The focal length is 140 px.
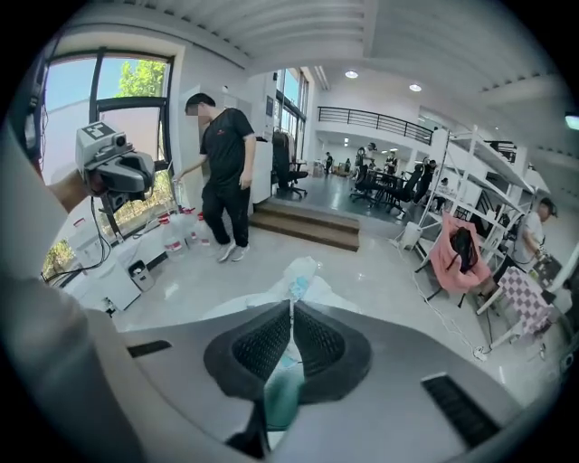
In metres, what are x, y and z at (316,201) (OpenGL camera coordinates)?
(0.478, 0.686, -2.840)

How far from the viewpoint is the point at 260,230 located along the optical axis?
222.6cm

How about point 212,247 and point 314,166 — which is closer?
point 212,247

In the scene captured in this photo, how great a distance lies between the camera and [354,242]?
194.4 cm

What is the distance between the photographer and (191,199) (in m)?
1.534

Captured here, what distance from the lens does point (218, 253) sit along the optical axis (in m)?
1.619

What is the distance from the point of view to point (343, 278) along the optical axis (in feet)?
4.895

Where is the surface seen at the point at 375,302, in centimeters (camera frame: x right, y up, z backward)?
(85.7, -72.2, -121.2)

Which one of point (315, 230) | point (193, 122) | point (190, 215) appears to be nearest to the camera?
point (193, 122)

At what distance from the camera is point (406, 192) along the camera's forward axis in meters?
2.476

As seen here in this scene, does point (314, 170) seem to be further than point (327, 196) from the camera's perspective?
Yes

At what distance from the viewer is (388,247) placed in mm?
2087

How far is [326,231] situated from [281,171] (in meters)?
1.651

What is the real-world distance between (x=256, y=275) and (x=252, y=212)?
55.48 inches

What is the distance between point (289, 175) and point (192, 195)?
6.490ft

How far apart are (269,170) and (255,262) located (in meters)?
1.805

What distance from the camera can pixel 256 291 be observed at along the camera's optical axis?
49.03 inches
